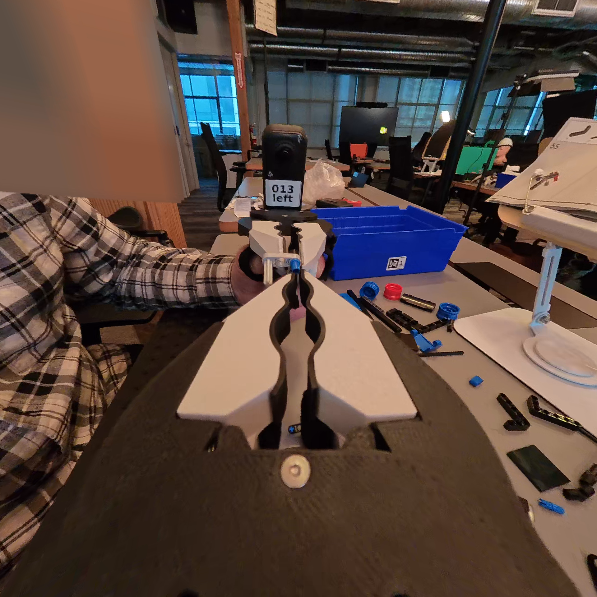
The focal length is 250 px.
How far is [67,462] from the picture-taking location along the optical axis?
0.820 ft

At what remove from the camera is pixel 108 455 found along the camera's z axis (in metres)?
0.055

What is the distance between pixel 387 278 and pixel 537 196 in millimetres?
260

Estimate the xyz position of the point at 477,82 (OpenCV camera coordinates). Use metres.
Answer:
(0.604, -0.731, 0.847)

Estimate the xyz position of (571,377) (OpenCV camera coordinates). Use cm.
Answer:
(33.2, 9.6, 30.5)

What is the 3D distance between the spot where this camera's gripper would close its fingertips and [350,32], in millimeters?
6037

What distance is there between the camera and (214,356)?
0.079m

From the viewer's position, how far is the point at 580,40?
4.638 m

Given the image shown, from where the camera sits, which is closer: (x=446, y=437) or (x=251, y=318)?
(x=446, y=437)

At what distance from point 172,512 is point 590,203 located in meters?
0.412

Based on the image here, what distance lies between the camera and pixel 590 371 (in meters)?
0.308

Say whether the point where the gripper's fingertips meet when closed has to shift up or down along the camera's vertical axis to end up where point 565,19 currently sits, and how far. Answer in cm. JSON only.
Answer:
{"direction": "up", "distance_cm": 410.9}

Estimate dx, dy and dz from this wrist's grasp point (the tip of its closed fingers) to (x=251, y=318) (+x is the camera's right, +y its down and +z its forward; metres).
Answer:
(-0.019, 0.023, -0.056)

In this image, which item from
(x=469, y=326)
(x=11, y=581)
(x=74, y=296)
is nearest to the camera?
(x=11, y=581)

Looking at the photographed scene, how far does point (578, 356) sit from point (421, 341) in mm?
194

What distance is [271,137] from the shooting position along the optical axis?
238 millimetres

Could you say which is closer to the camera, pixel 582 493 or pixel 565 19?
pixel 582 493

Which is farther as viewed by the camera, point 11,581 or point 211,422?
point 11,581

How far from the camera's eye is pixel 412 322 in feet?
1.296

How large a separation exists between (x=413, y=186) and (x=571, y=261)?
1.373 m

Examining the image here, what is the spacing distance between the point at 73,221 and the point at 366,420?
0.402m

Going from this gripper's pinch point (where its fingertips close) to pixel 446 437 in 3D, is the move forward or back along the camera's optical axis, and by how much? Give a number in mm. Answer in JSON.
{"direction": "back", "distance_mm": 93}

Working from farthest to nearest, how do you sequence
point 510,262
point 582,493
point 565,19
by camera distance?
1. point 565,19
2. point 510,262
3. point 582,493

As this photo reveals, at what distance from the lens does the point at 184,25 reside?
423.6cm

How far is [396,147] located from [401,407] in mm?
2963

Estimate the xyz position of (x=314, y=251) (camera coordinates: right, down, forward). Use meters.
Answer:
(0.011, -0.034, 0.178)

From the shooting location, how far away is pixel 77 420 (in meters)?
0.270
